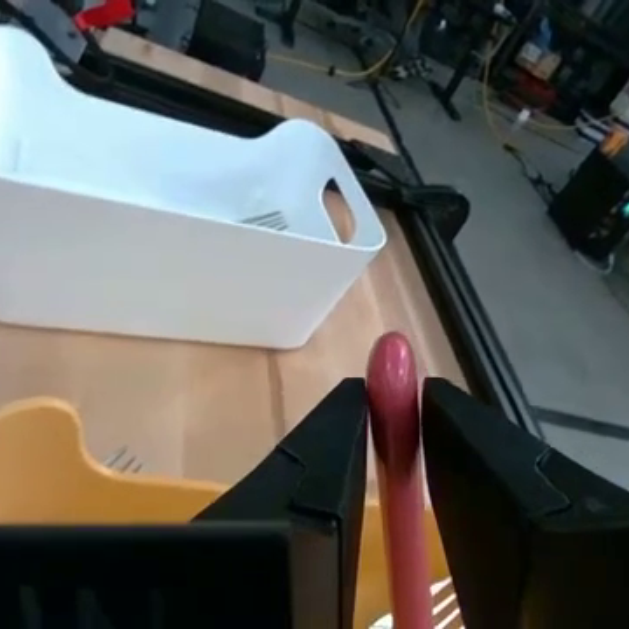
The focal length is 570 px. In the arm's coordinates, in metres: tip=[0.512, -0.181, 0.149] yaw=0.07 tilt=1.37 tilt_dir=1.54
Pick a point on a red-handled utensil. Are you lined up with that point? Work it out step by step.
Red-handled utensil: pixel (390, 406)
Spot straight below the gripper: below the picture
Gap right in the picture: about -0.006 m
Gap up in the picture: about -0.007 m (measured in the arm's xy plane; from this camera angle, the point appears above the landing spot)
Picture right, in the arm's axes = (cos(yaw), sin(yaw)) = (cos(0.07), sin(0.07)) = (0.998, 0.070)
Picture up, in the arm's axes = (-sin(yaw), cos(yaw)) = (-0.070, 0.998)
Move = gap right * picture right + gap up * picture up = -0.006 * (0.998, 0.070) + (-0.007) * (-0.070, 0.998) = (-0.005, -0.007) m
Target = tip + move = (0.512, -0.181) + (-0.005, -0.007) = (0.507, -0.188) m
Length of the move = sqrt((-0.005)^2 + (-0.007)^2) = 0.009 m
Lined up (within 0.02 m)? 0.009 < 0.02, so yes
